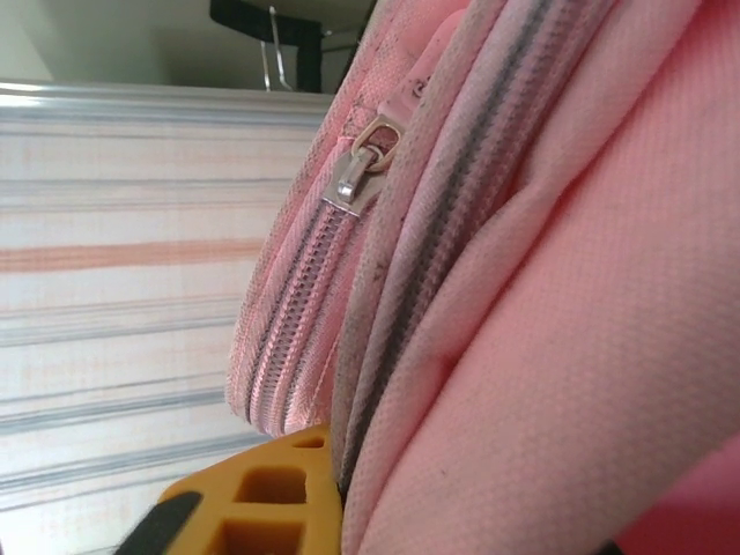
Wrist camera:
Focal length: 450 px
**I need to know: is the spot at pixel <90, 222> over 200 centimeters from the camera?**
nope

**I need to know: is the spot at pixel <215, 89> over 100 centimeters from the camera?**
nope

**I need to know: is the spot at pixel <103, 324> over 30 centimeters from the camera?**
yep

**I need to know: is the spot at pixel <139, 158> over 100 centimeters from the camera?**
nope

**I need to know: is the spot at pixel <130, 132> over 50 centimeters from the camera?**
yep

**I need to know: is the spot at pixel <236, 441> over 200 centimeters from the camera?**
nope

